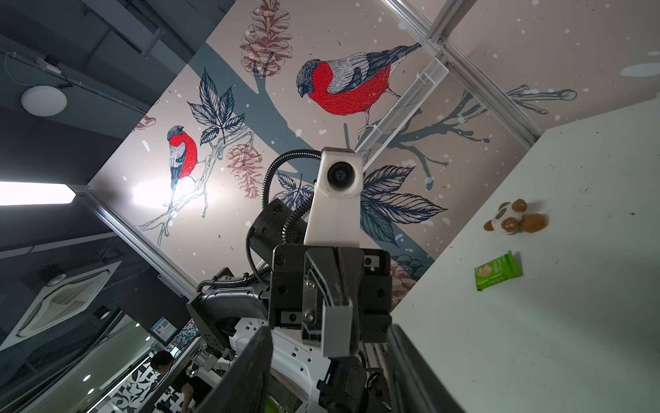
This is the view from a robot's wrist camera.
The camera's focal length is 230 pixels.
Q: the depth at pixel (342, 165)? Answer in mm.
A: Approx. 180 millimetres.
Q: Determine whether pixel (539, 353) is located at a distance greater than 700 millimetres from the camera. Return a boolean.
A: False
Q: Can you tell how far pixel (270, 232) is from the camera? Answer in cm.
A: Approx. 26.0 centimetres.
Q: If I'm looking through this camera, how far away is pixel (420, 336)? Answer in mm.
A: Approx. 514 millimetres.
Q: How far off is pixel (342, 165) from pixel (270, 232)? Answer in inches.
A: Approx. 4.9 inches.
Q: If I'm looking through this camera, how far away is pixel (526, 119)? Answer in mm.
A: Approx. 692 millimetres.
